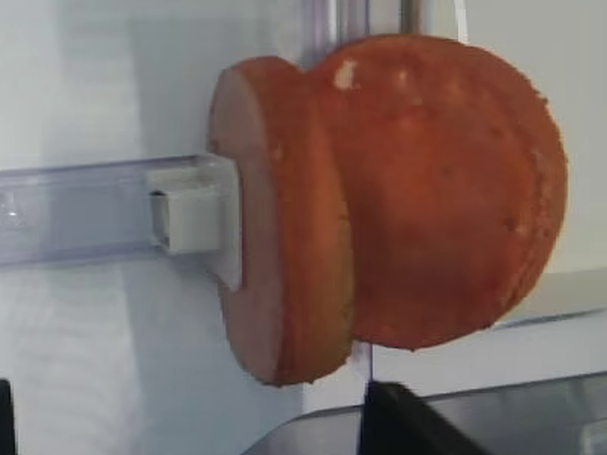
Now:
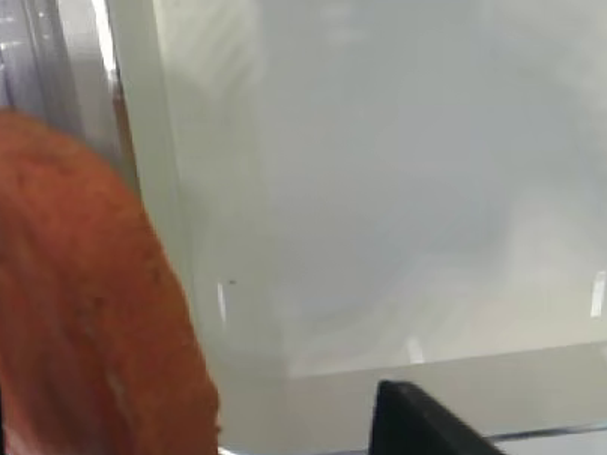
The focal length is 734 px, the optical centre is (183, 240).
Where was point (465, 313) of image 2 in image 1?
[584, 233]
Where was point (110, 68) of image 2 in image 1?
hidden
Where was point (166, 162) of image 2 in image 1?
hidden
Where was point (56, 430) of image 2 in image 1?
[440, 225]
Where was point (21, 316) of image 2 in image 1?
[430, 144]
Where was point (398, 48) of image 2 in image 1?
[553, 44]
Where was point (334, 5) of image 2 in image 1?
[518, 13]
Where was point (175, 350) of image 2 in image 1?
[558, 141]
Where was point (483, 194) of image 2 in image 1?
[598, 145]
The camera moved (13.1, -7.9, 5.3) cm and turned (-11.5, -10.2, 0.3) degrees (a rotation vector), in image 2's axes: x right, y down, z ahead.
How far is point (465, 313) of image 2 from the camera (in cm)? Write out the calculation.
Match in image 1: (584, 233)
Lens distortion: small
Without the rotation = (584, 233) rotated by (11.5, 10.2, -0.3) degrees = (787, 69)
Shift in x = 787 - 465 = 322 px
Pixels from centre = 787 - 183 = 604 px
Depth = (focal length * move right - pixels from centre * move ahead) / shift = (734 * 13.1 - 604 * 5.3) / 322 = (9615.4 - 3201.2) / 322 = 6414.2 / 322 = 19.9 cm
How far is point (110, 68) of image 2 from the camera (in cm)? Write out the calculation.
Match in image 1: hidden, so can't triangulate
Depth ≈ 17.2 cm
